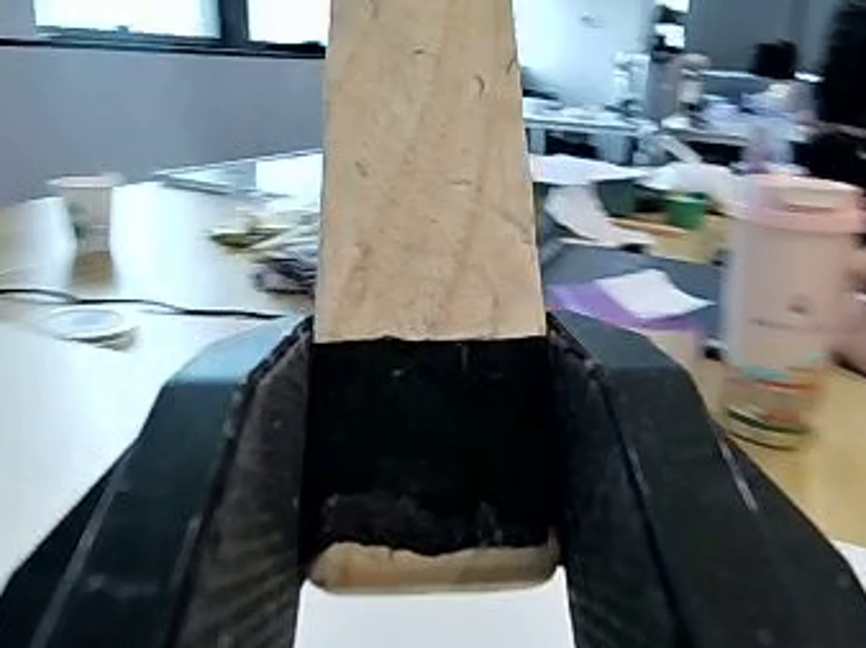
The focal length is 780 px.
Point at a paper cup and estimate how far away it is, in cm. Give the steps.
Pixel: (790, 341)
Edge pixels: (776, 446), (803, 179)
Size in pixels = √((803 - 776)² + (446 - 179)²) = 268 px
Actual size ≈ 19.6 cm
Depth = focal length · actual size / size in pixels = 780 · 19.6 / 268 = 57.0 cm
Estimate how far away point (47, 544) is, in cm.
6.0
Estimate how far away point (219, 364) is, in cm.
7.7
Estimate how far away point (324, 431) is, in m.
0.09
